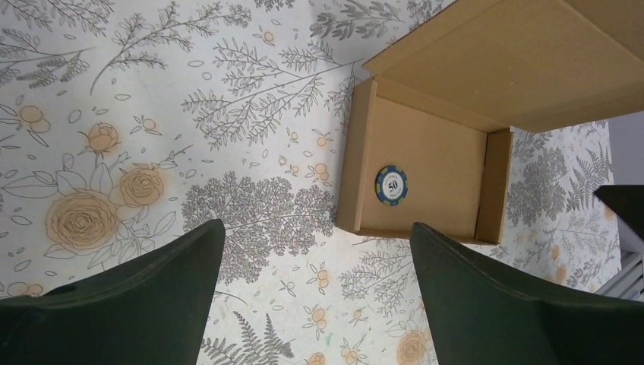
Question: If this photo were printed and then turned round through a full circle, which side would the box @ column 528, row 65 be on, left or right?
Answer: right

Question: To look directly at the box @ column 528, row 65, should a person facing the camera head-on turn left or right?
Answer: left

